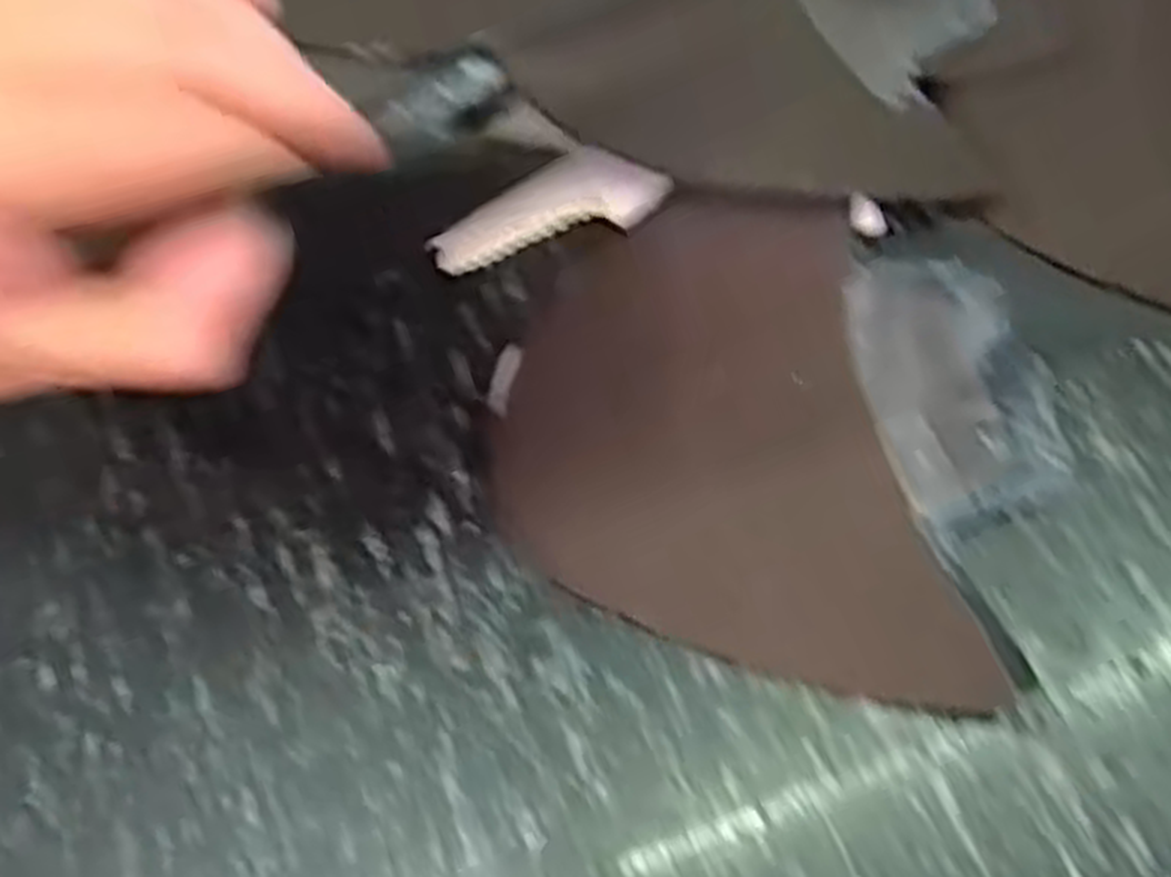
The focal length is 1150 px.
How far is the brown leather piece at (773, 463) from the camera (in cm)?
32.4
